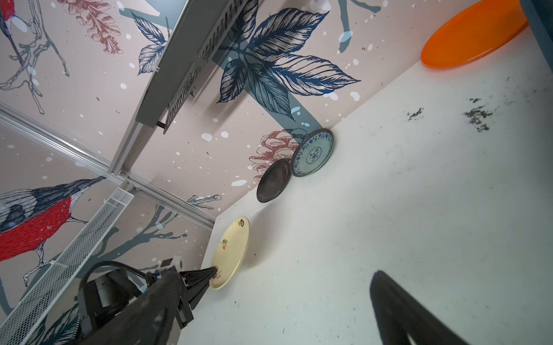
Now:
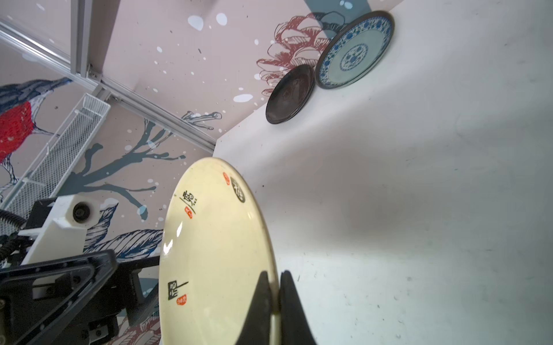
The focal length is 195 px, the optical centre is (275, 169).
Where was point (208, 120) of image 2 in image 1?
[210, 201]
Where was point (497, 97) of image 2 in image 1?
[386, 183]
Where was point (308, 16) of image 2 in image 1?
[282, 131]
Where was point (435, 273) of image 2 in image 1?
[367, 301]
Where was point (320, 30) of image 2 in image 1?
[291, 138]
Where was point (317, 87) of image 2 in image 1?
[292, 175]
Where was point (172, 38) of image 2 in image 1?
[188, 146]
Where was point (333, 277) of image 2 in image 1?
[308, 322]
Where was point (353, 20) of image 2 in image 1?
[312, 132]
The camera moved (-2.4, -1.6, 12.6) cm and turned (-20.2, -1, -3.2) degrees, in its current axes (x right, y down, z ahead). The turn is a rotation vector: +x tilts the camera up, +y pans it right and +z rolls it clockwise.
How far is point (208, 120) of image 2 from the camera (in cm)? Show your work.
Same point in image 1: (210, 201)
Lens distortion: small
Without the rotation = (210, 201) rotated by (20.2, 1, 3.2) degrees = (214, 128)
Disparity in y = 128 - 120 = 8 px, too small to triangulate
Depth by eye ≈ 68.6 cm
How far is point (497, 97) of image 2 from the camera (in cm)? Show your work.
Same point in image 1: (386, 183)
Lens distortion: small
Without the rotation = (386, 183) rotated by (20.2, 1, 3.2) degrees = (395, 119)
Disparity in x = 395 - 497 = -102 px
Pixels from centre = 395 - 275 = 120 px
Depth = (focal length × move right - pixels from centre × move ahead) / disparity = (195 × (-2.4) - 120 × 12.6) / (-102) = (-468 - 1512) / (-102) = -1980 / (-102) = 19.4 cm
